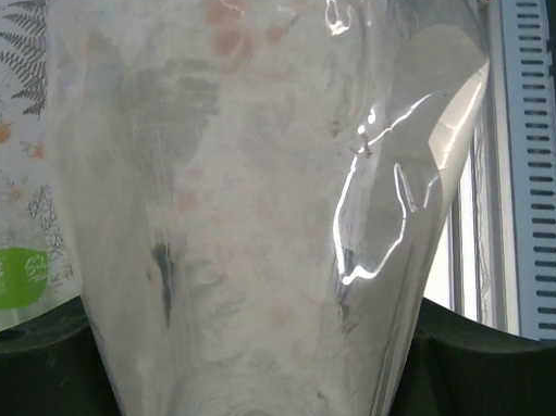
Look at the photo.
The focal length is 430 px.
Input: How far off is the spot at pixel <486, 378> from whoever took this picture (m)?
Output: 0.056 m
Input: please estimate depth for the spot at pixel <9, 232>
[m]
Output: 0.329 m
Input: How far into the scene is the spot at pixel <47, 332>, counting from the camera (m)?
Output: 0.072 m
Input: What's the camera depth reading for the spot at pixel <361, 383> (m)?
Output: 0.083 m
Input: Compare the depth of the spot at pixel <529, 396> and the spot at pixel <487, 214>; which is closer to the camera?
Output: the spot at pixel <529, 396>
Input: Tell me the distance between the camera and the spot at pixel <534, 97>. [m]
Output: 0.358 m
Input: How long would a straight line from the spot at pixel <487, 214> to the spot at pixel <47, 332> be (m)?
Output: 0.334 m
